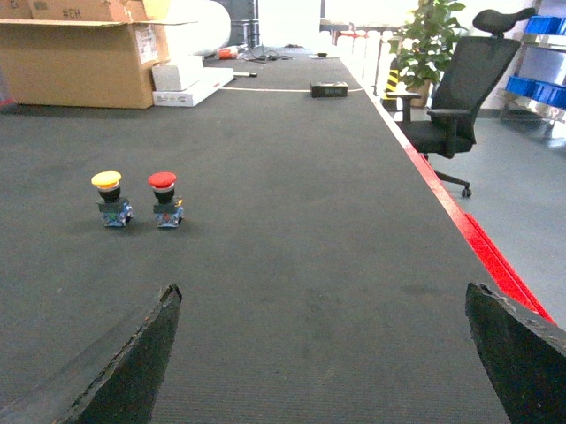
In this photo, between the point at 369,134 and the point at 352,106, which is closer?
the point at 369,134

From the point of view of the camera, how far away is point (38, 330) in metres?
0.370

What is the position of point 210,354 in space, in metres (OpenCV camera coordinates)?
(-0.078, 0.131, 0.348)

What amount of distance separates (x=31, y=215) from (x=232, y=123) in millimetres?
591

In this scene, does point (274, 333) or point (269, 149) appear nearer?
point (274, 333)

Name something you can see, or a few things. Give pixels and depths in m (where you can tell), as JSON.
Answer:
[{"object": "red push button", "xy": [165, 199], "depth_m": 0.517}, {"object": "black office chair", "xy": [465, 83]}, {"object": "potted plant", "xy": [424, 34]}]

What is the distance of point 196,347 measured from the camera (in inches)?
13.96

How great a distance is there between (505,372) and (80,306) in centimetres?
42.9

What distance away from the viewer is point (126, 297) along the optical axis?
0.412 meters

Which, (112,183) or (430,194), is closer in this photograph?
(112,183)

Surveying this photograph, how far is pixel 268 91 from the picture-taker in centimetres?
141.3

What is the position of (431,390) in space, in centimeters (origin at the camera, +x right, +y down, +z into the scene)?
(12.7, 15.3, 31.9)

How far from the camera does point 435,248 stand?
1.663 ft

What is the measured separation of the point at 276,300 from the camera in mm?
411

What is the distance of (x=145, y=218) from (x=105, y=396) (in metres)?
0.533

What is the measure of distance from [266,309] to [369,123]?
805mm

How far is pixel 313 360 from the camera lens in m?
0.343

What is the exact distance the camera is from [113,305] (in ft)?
1.315
